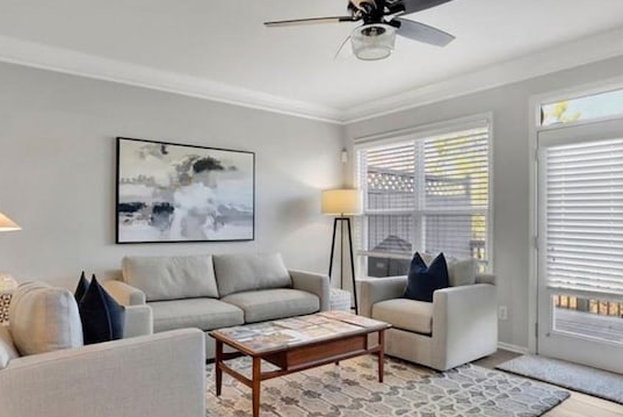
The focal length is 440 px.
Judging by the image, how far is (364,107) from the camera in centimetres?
534

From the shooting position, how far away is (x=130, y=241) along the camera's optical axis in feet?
13.0

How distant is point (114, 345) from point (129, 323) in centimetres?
98

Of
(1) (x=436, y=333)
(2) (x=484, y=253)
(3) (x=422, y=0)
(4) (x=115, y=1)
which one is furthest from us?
(2) (x=484, y=253)

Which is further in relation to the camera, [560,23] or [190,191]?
[190,191]

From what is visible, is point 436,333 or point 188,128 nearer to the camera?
point 436,333

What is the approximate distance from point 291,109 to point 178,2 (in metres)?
2.46

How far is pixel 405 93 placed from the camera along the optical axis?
15.9ft

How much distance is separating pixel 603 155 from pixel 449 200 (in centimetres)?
142

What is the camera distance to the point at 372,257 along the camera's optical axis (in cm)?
542

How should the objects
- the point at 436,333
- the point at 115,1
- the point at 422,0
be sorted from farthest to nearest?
the point at 436,333, the point at 115,1, the point at 422,0

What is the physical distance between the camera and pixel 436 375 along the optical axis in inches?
127

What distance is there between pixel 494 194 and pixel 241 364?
2.73m

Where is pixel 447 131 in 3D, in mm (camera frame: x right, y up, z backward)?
(1386, 782, -4514)

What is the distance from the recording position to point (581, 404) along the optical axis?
2780mm

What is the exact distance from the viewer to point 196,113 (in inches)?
174

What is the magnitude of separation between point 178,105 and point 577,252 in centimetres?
380

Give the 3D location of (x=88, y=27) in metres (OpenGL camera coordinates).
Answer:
(-1.62, 1.31, -3.14)

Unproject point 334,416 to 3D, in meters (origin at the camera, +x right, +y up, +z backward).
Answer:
(0.14, -1.23, -2.54)

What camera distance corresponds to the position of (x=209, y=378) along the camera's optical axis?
3.16 metres

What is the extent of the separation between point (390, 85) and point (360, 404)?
3.20 m

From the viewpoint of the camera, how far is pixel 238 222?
4.66m

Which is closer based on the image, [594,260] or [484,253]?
[594,260]
